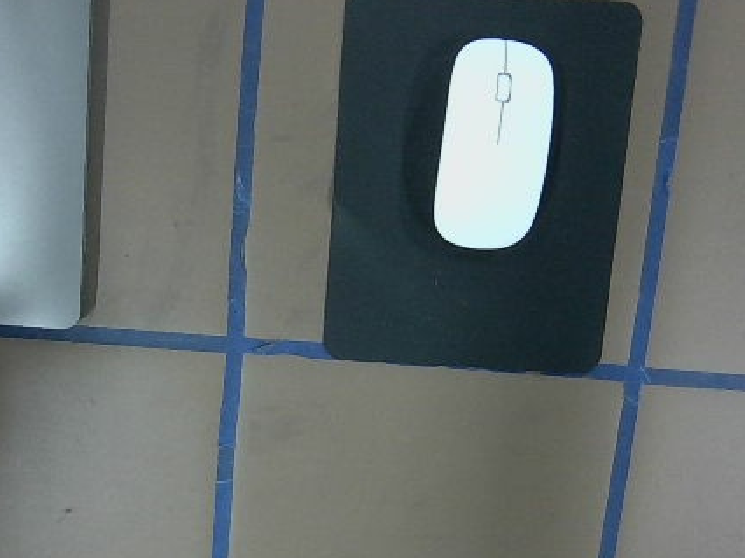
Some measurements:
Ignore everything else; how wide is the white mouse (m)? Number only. 0.058
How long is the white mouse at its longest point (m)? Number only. 0.112
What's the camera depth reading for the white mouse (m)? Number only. 0.434
